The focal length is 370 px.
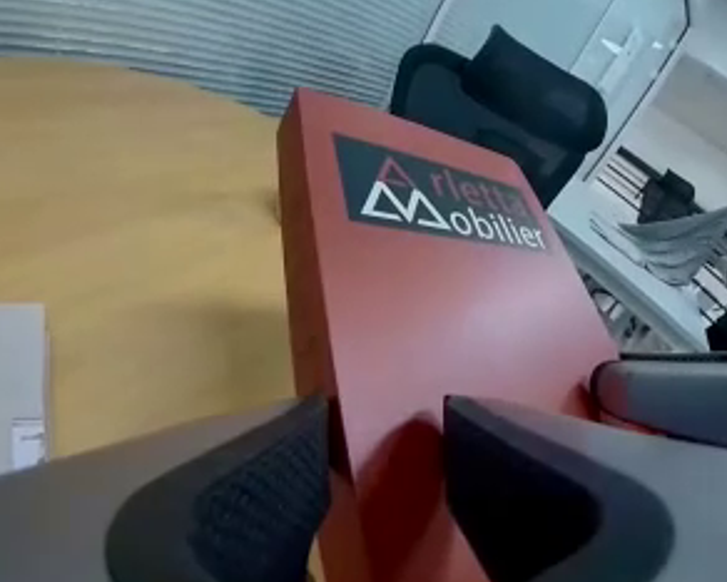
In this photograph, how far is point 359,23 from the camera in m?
0.843

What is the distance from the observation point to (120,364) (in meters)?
0.275

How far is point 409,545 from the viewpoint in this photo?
105 mm

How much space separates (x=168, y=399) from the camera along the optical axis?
276mm

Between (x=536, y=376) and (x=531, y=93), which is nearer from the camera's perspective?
(x=536, y=376)

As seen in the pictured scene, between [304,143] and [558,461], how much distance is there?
12.7 cm

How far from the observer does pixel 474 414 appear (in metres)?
0.093

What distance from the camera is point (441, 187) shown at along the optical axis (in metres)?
0.154

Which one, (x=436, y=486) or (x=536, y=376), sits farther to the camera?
(x=536, y=376)

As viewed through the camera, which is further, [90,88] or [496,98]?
[496,98]

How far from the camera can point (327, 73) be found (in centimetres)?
92.3

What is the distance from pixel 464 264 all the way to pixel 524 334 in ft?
0.119

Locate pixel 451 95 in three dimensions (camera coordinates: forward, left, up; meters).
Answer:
(0.690, -0.182, 0.399)

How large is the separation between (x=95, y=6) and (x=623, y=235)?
172.9 cm

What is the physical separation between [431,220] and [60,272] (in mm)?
340

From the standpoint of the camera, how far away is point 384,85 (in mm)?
1066

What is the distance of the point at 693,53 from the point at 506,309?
13.533ft

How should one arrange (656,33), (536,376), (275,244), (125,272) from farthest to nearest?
1. (656,33)
2. (275,244)
3. (125,272)
4. (536,376)

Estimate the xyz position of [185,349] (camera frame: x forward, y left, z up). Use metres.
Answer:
(0.311, 0.151, -0.053)

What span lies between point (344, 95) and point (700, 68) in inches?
151.84

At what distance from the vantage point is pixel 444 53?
658mm

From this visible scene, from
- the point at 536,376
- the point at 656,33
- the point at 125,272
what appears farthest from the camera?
the point at 656,33

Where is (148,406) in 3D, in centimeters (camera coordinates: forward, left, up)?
(26.6, 16.0, -9.1)
